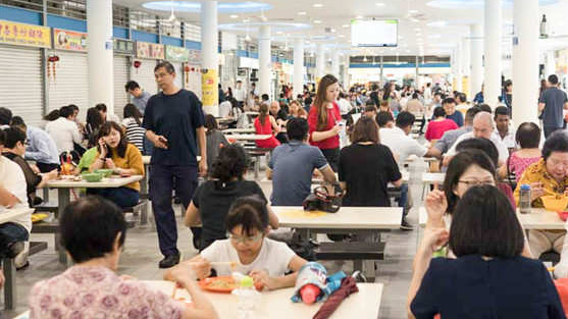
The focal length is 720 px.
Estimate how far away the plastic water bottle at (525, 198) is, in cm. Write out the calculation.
Edges: (524, 184), (525, 212)
Real size ≈ 19.7 cm
Size in pixels = √((525 - 524)² + (212 - 184)²) = 28 px
Depth = focal length × real size / size in pixels = 720 × 19.7 / 28 = 506.6 cm
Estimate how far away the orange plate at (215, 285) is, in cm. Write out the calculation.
Edges: (199, 283), (236, 283)
Real size ≈ 16.9 cm
Size in pixels = 236 - 199 = 37 px
Depth = focal length × real size / size in pixels = 720 × 16.9 / 37 = 328.9 cm
